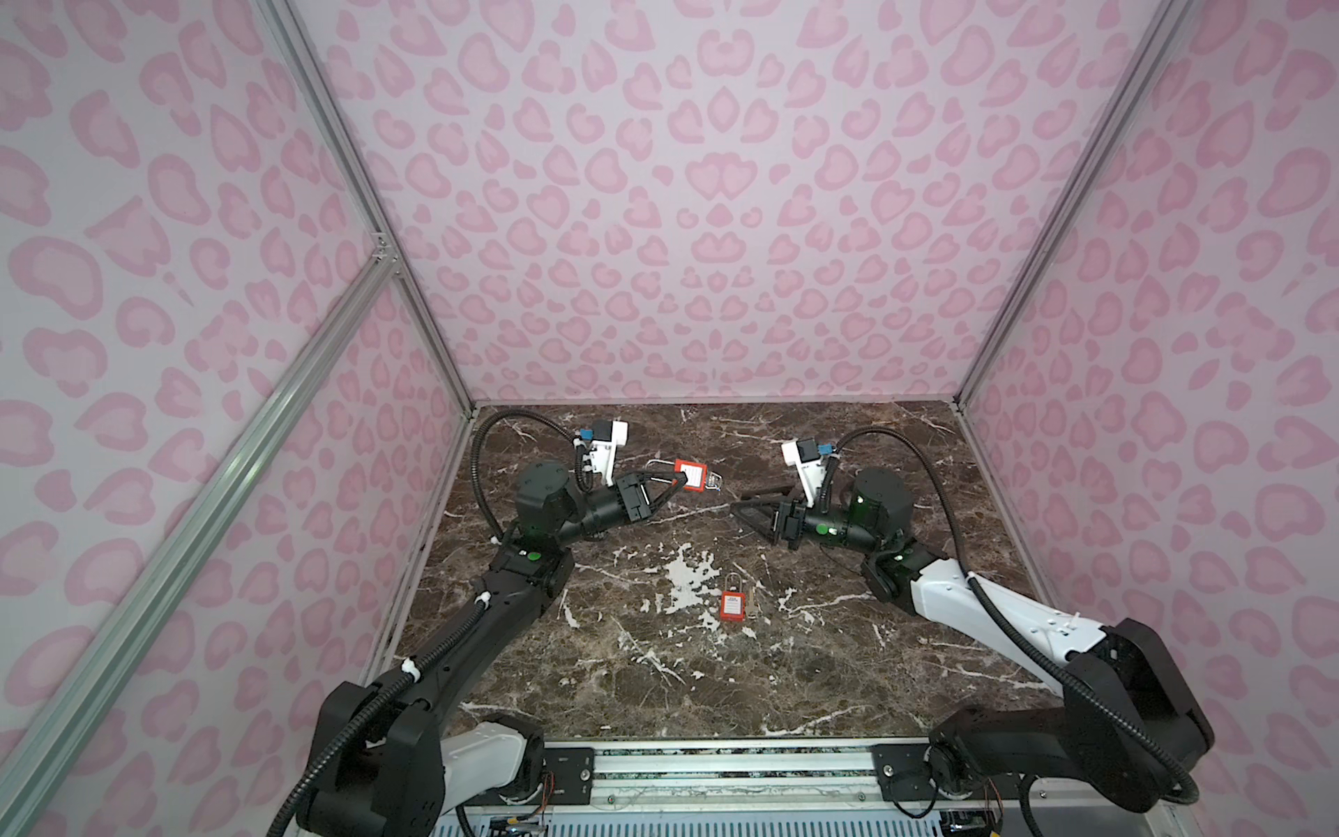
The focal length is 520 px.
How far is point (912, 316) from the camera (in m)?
1.096
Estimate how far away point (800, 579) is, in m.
0.947
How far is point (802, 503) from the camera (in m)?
0.683
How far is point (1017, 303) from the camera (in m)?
1.035
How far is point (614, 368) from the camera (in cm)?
119.8
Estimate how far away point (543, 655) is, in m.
0.863
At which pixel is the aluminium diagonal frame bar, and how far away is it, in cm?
(168, 551), 54.6 cm
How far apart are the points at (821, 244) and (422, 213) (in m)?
0.723
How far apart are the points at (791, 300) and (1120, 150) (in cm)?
55.4
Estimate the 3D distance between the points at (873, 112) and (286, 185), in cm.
87.4
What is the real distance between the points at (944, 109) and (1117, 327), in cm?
44.4
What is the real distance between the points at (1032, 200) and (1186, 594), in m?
0.668
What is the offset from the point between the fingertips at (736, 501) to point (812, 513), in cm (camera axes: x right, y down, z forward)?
9.5, 0.9, -5.8
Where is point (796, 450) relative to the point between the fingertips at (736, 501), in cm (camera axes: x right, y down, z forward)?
7.5, -7.5, -5.8
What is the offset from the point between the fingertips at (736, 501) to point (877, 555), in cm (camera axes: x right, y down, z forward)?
16.7, 5.6, -10.2
